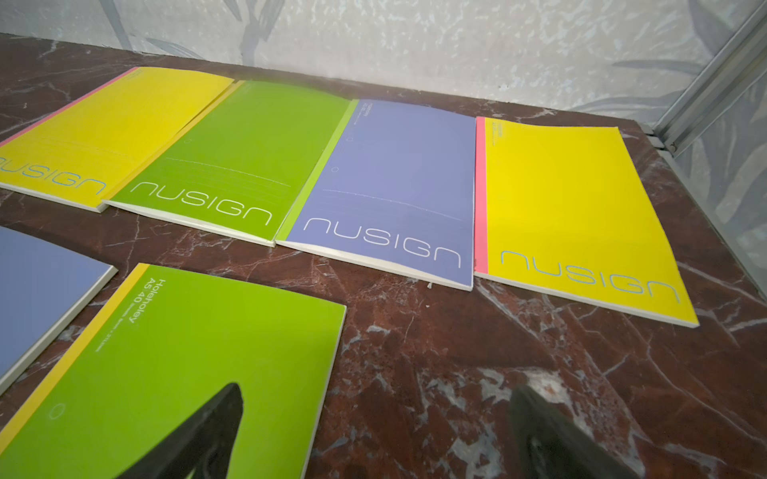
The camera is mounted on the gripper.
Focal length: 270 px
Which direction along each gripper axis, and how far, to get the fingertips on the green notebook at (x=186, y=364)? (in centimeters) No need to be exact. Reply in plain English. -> It's 11 cm left, 4 cm down and 4 cm forward.
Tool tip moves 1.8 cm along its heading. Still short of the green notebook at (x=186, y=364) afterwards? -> Yes
